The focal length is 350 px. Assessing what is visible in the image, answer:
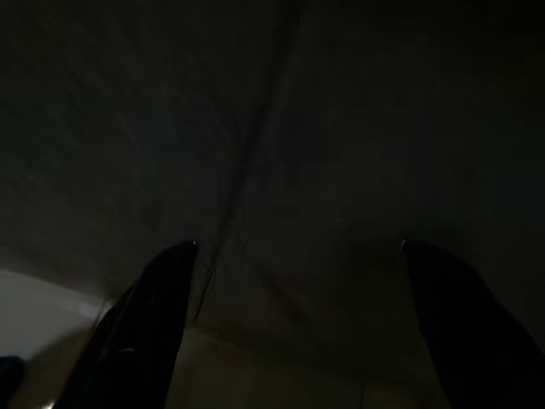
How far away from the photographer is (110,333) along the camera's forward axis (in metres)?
0.072
